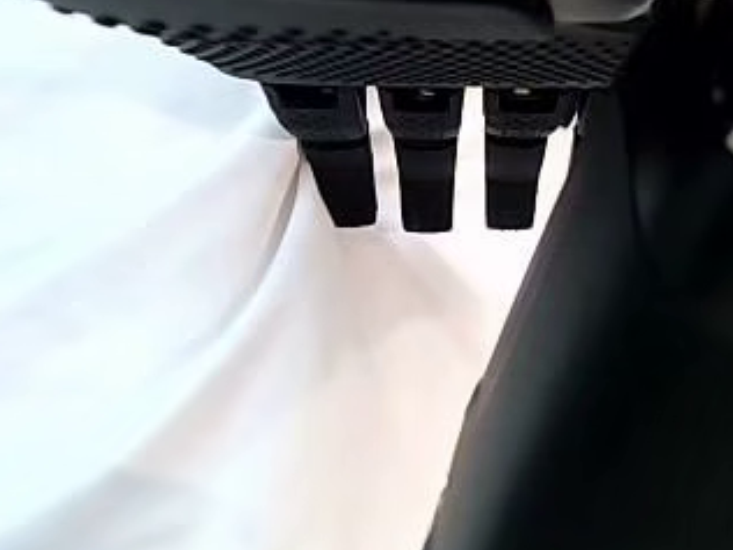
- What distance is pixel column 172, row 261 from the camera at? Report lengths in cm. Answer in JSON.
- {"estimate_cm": 16.5}
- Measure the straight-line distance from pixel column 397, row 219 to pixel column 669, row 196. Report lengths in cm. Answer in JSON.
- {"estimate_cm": 12.6}
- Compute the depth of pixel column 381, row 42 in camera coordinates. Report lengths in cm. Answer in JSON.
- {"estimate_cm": 7.0}
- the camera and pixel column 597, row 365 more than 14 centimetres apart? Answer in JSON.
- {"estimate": false}
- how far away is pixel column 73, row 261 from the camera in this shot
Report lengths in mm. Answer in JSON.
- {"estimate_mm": 166}
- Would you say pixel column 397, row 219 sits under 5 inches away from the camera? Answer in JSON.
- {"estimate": false}
